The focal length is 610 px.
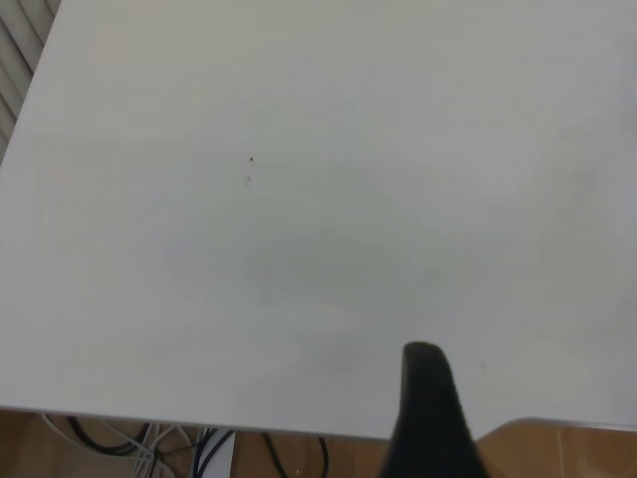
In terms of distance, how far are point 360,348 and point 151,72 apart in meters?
0.35

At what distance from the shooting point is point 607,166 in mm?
572

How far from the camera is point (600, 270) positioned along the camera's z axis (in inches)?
20.67

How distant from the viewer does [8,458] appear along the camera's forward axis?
1642mm

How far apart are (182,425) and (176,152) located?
0.25 m

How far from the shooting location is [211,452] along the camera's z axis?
1.63 meters

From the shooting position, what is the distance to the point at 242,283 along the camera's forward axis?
51.5 cm

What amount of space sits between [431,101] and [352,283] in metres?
0.21

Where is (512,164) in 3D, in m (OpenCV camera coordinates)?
(0.174, -0.076, 0.572)

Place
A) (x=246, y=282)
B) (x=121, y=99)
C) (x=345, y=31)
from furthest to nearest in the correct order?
(x=345, y=31)
(x=121, y=99)
(x=246, y=282)

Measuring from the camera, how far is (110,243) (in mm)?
530

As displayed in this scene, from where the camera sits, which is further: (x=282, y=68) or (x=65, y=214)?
(x=282, y=68)

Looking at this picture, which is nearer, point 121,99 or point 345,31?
point 121,99

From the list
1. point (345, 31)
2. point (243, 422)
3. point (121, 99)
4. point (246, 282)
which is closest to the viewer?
point (243, 422)

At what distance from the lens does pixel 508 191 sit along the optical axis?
0.56 metres

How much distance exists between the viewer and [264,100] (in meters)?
0.60

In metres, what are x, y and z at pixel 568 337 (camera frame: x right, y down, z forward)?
(0.197, 0.074, 0.498)

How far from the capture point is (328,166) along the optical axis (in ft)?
1.86

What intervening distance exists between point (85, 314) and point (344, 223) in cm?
23.0

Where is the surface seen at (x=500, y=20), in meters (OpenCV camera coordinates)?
(0.185, -0.240, 0.653)

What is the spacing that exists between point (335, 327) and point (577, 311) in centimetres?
20.0

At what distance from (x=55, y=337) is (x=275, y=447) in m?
1.27
